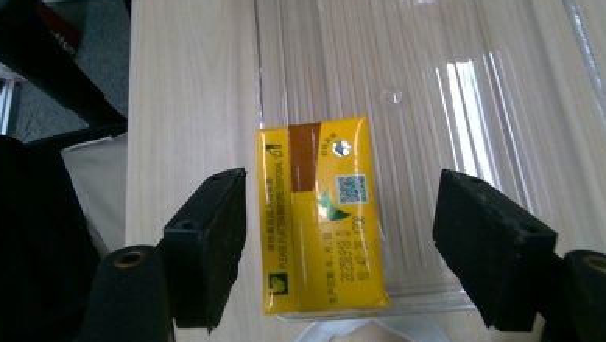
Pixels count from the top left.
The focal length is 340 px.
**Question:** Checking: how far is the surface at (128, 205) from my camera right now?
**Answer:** 0.24 m.

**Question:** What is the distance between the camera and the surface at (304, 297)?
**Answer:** 0.11 m.

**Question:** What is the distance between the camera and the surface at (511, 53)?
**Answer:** 0.24 m.

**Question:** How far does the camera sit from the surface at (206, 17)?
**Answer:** 0.27 m.

